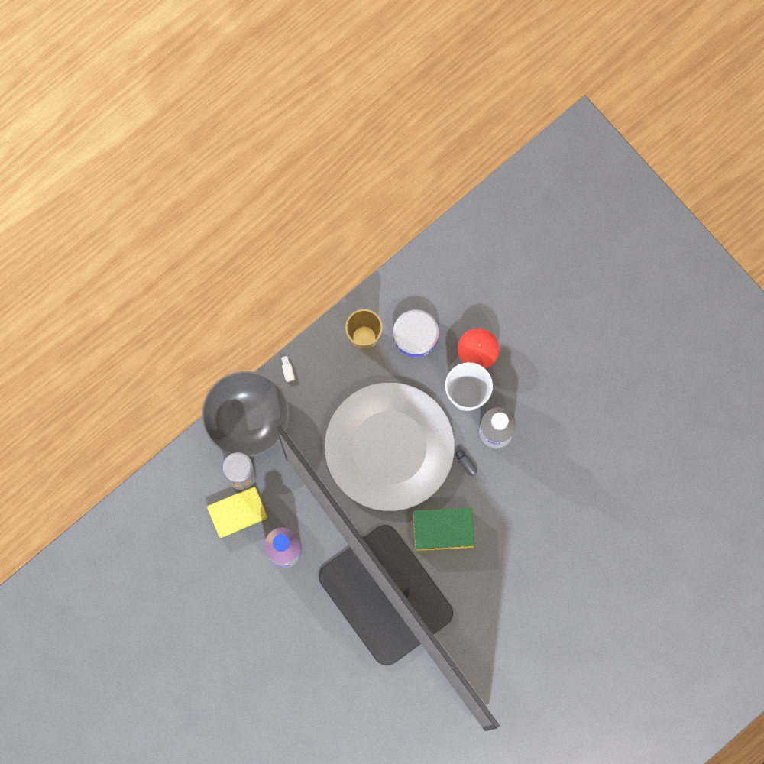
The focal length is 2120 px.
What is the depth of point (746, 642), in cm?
388.8
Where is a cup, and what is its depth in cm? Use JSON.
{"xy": [468, 386], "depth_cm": 396.6}
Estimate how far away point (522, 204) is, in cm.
403.1
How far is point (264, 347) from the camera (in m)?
4.909
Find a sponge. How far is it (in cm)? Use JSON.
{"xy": [443, 529], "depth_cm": 388.7}
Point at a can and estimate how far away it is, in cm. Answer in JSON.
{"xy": [239, 471], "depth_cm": 380.7}
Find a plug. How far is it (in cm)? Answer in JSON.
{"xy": [466, 463], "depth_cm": 392.5}
